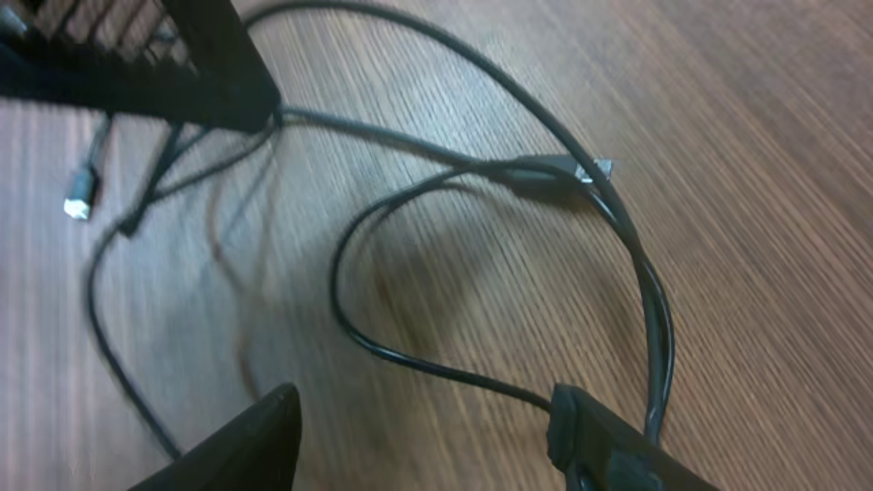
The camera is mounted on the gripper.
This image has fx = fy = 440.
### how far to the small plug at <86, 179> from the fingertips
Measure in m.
approximately 0.219 m

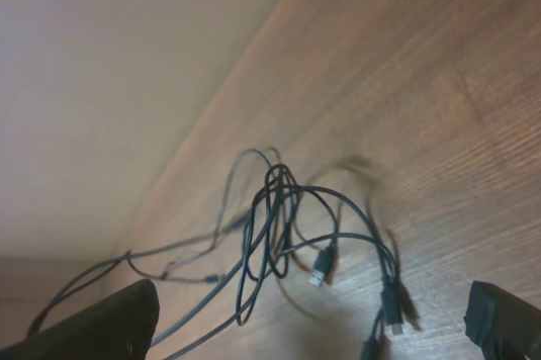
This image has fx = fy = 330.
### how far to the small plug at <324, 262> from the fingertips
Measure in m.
approximately 0.203 m

